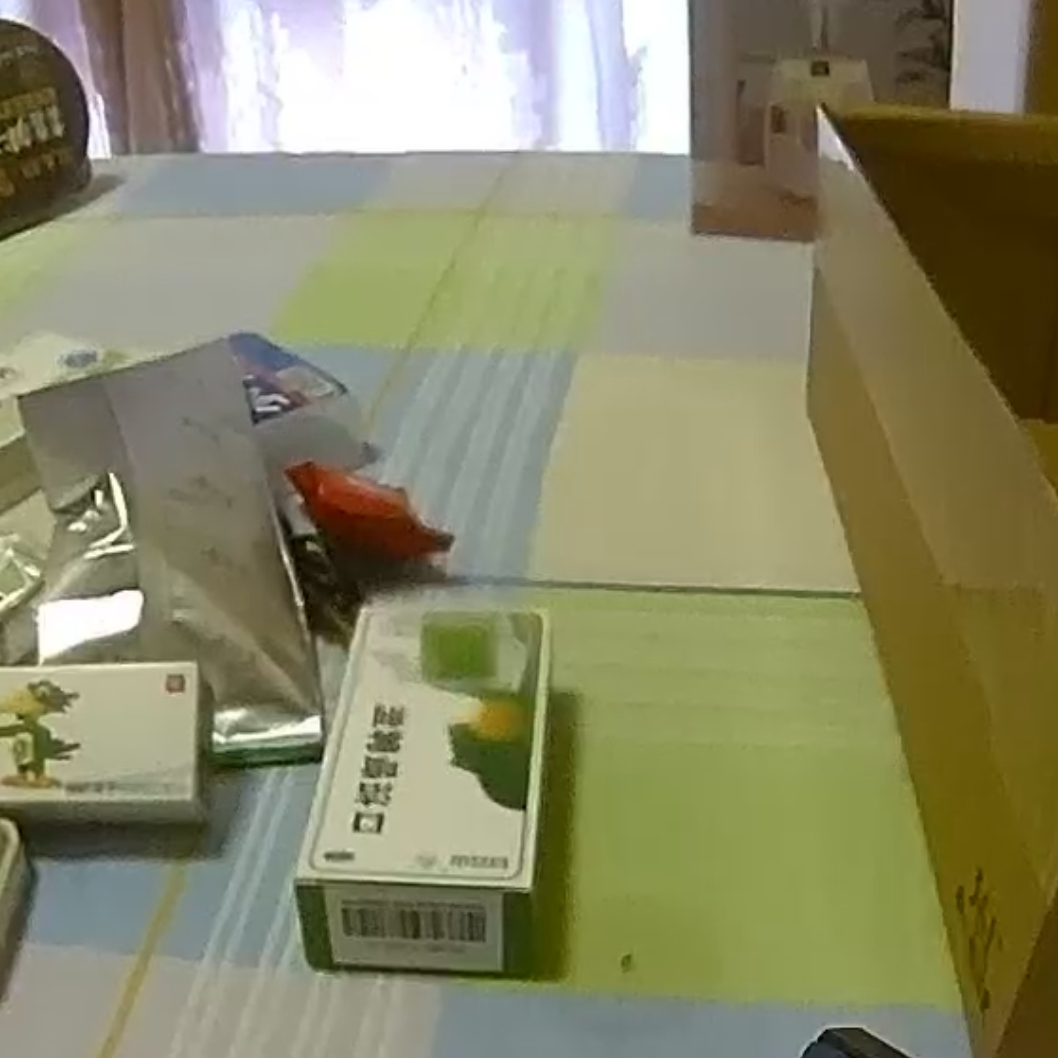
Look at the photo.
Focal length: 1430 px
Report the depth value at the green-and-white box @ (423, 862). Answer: 329 mm or so.
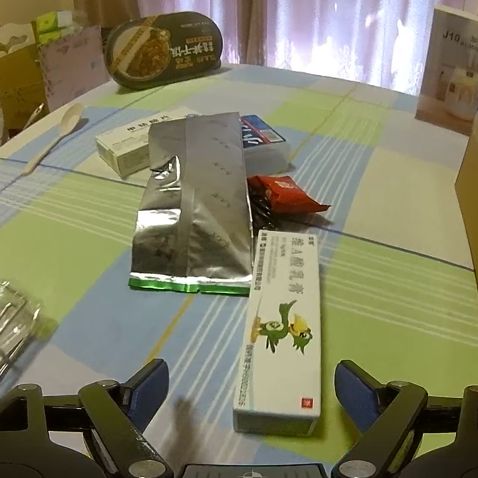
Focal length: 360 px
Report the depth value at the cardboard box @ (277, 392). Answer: 152 mm or so.
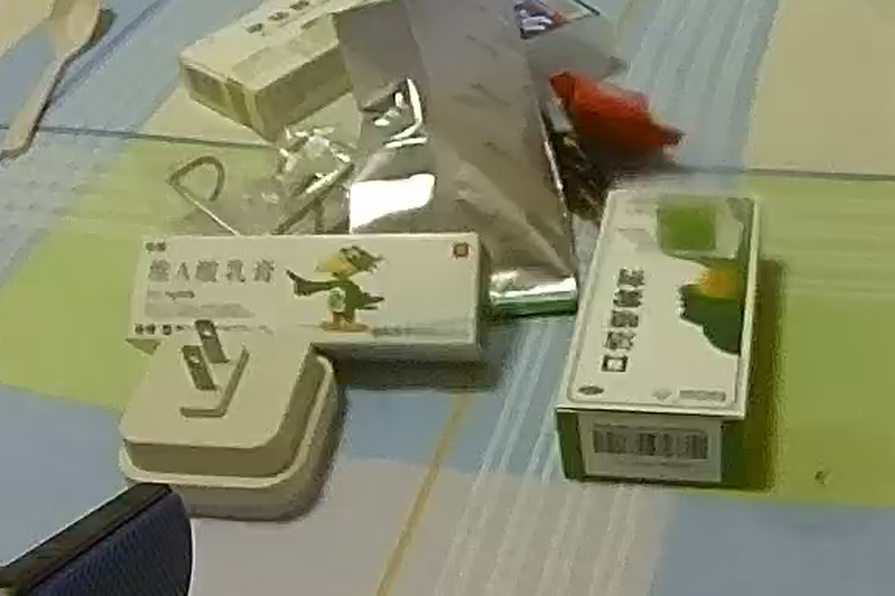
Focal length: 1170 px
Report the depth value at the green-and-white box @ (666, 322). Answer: 365 mm or so.
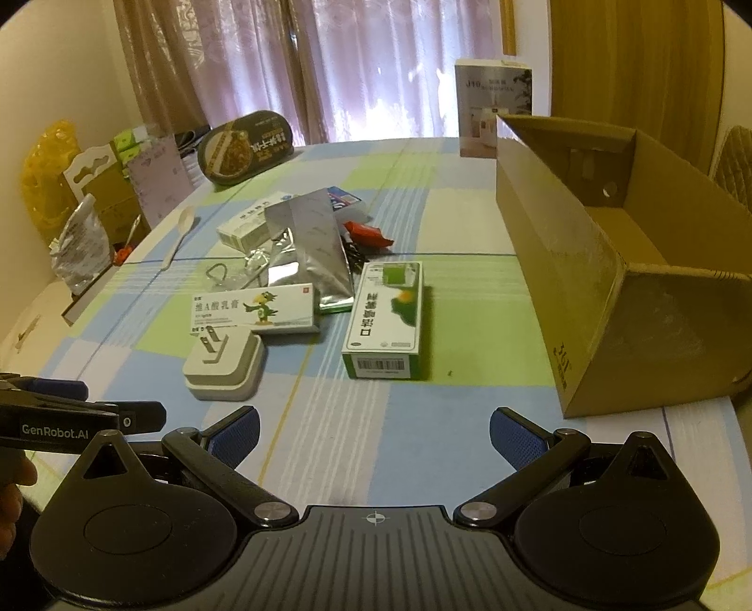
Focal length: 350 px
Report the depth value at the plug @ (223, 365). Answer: 262 mm or so.
